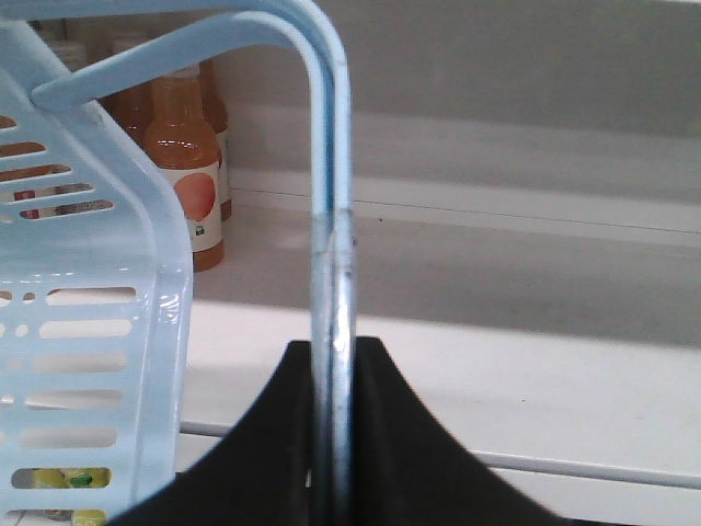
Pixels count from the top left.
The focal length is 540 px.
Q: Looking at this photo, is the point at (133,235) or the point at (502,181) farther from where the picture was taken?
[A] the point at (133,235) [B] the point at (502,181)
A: [B]
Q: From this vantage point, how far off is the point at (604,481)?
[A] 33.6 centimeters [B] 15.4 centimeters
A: [A]
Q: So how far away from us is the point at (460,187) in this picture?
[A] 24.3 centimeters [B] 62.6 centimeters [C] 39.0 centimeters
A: [B]
